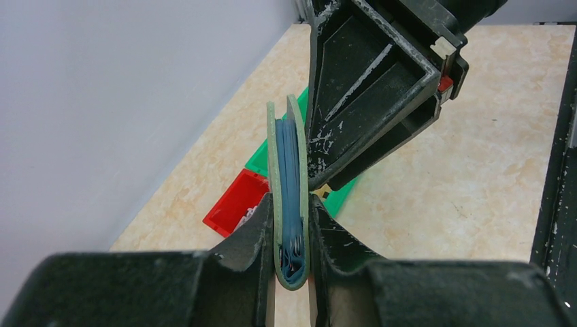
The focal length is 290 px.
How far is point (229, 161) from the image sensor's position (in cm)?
67.4

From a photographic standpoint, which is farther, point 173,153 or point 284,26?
point 284,26

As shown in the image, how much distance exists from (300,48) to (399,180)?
0.523m

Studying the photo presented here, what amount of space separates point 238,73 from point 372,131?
770 millimetres

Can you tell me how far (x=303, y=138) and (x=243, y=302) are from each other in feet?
0.234

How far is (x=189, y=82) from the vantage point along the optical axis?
0.718 meters

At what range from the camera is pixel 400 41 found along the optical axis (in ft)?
0.398

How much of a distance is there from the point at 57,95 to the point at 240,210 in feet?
1.247

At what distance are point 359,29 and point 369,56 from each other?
0.015m

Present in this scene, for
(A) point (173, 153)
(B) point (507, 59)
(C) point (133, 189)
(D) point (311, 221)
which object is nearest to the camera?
(D) point (311, 221)

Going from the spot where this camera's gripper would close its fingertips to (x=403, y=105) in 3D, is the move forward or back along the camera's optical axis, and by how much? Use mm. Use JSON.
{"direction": "back", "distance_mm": 25}

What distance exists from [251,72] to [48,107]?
0.496m

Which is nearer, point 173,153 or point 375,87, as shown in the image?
point 375,87

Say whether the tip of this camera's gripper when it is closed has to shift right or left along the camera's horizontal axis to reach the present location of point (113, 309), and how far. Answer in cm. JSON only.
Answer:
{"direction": "left", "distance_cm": 1.9}

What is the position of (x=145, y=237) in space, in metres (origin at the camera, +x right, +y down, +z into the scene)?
(-0.314, 0.157, 0.623)

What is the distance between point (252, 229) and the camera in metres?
0.100

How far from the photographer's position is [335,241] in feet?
0.295

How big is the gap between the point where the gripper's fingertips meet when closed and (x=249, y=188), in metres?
0.407

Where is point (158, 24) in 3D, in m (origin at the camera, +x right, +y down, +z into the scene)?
(-0.288, -0.297, 0.622)

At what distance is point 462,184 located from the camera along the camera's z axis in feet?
1.549

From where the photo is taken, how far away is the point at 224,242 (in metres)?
0.088

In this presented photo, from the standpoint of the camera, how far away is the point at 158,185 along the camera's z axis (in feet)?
2.315

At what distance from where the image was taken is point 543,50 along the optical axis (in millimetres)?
574

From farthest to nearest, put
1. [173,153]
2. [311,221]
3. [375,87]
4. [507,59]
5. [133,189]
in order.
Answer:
[173,153] → [133,189] → [507,59] → [375,87] → [311,221]

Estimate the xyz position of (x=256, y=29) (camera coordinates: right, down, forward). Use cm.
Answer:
(-10.6, -38.9, 85.2)

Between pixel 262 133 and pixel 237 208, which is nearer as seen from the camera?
pixel 237 208

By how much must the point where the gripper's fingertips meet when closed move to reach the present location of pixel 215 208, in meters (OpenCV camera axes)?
(-0.134, 0.057, 0.355)
